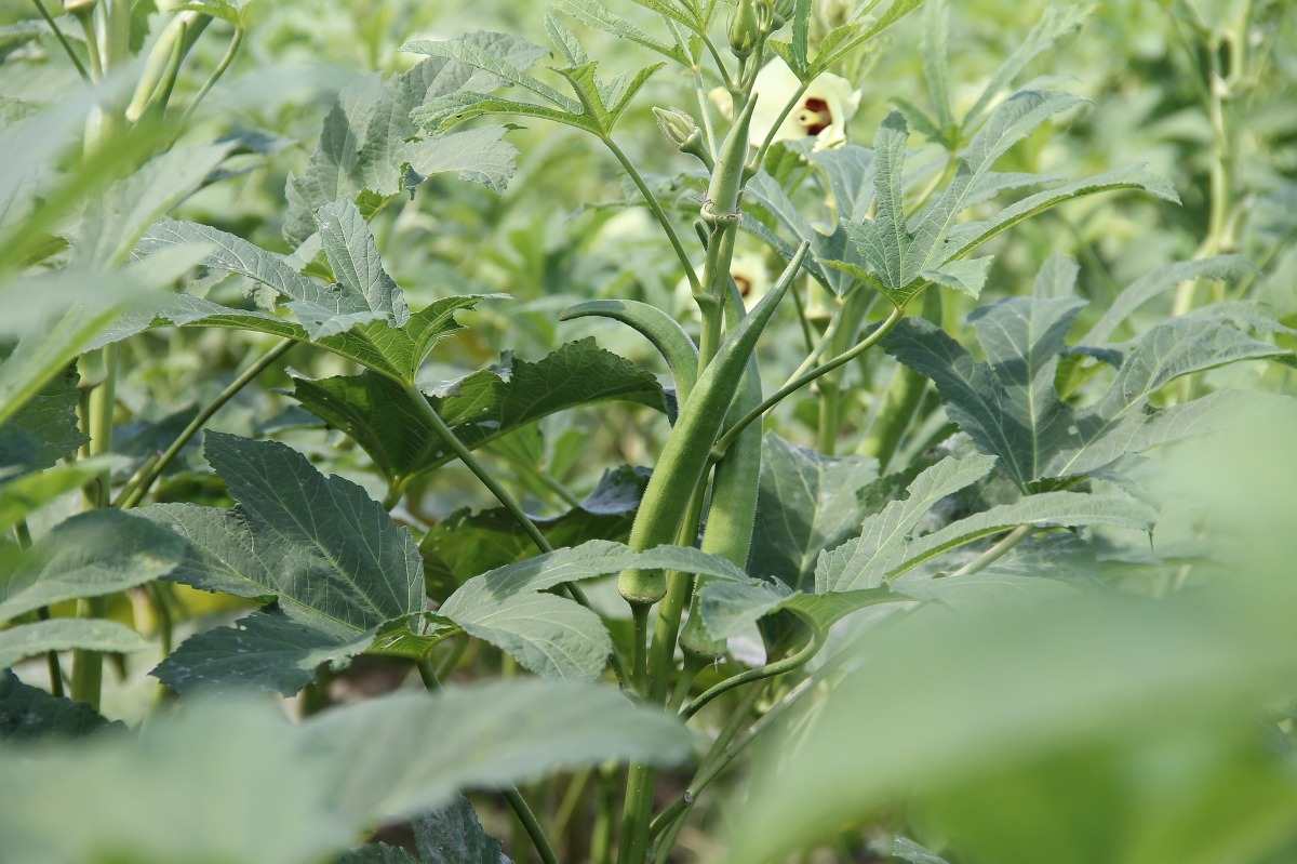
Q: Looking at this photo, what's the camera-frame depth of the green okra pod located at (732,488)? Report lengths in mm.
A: 796mm
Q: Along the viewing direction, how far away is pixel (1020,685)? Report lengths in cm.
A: 44.4cm
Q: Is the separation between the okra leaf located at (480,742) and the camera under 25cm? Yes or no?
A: No
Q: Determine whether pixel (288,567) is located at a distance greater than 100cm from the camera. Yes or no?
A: No
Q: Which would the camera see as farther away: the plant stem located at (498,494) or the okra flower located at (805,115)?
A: The okra flower
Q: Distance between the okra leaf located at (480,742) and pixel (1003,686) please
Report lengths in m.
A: 0.155m
